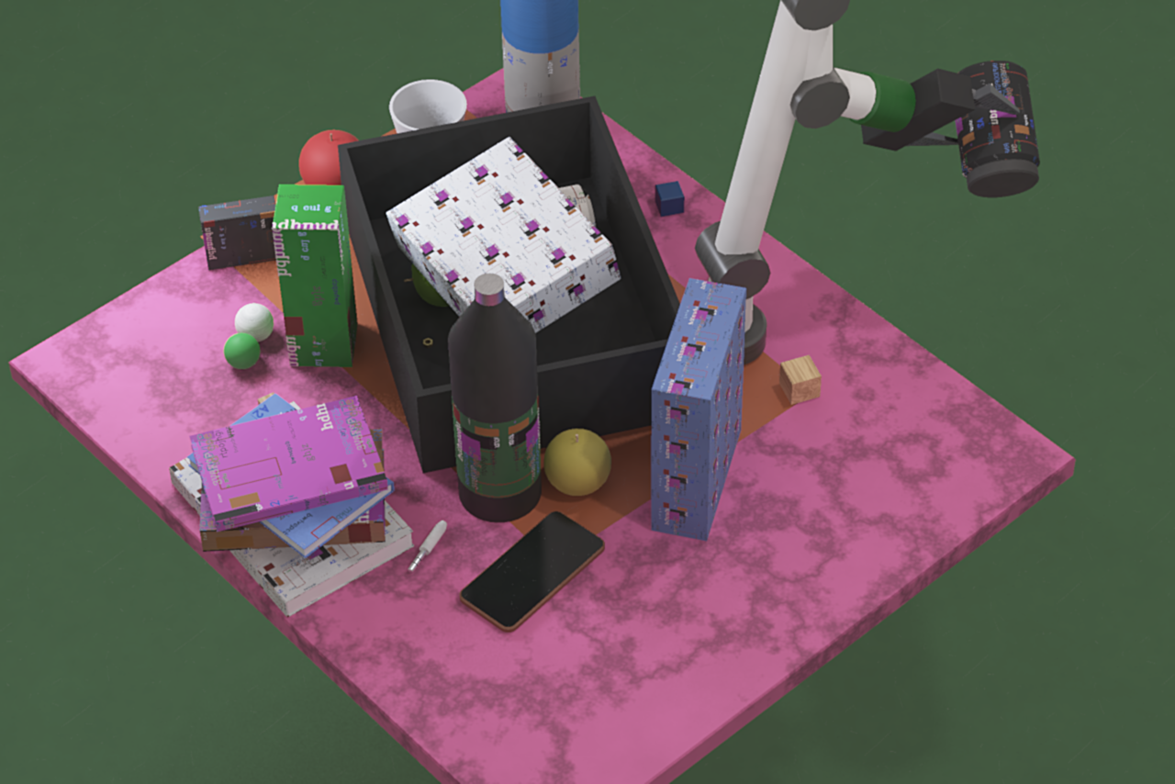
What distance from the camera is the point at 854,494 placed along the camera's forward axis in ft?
10.244

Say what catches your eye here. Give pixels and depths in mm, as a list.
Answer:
- box [316, 274]: 3151 mm
- block [800, 379]: 3189 mm

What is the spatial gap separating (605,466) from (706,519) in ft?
0.404

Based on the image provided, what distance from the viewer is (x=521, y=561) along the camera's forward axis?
3.055 metres

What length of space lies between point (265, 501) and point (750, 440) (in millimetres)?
531

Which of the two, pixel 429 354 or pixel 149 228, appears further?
pixel 149 228

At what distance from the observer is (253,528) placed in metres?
3.028

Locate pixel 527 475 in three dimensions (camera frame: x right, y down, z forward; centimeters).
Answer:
(-6.2, 8.6, 306.5)

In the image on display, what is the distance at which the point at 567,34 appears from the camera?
336.9 centimetres

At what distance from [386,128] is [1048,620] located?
1.386 meters

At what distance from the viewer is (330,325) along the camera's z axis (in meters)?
3.208

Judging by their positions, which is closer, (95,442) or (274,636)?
(95,442)

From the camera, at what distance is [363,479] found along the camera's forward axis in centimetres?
303.0

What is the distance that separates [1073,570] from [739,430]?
107.9 centimetres

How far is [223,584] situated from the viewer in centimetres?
410.3

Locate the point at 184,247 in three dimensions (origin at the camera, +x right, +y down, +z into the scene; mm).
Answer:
(-619, -222, 4556)

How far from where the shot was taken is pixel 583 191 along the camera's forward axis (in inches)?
131.23

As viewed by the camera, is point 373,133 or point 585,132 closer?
point 585,132
